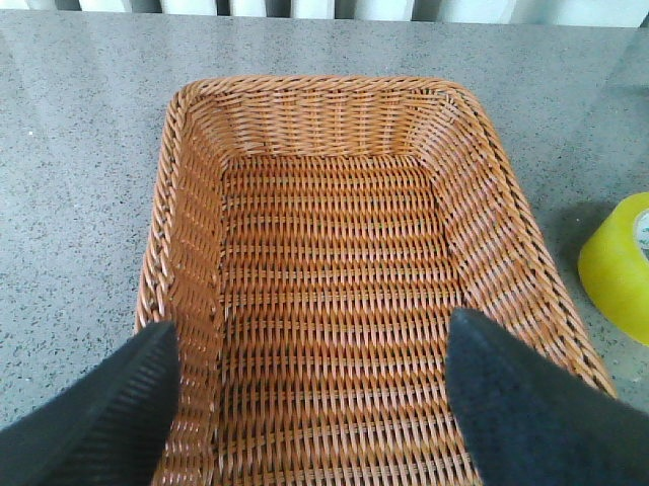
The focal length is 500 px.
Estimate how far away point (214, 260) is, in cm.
34.6
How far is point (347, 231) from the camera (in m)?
0.38
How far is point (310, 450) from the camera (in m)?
0.28
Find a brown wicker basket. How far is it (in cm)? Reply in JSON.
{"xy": [332, 212], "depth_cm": 39.0}
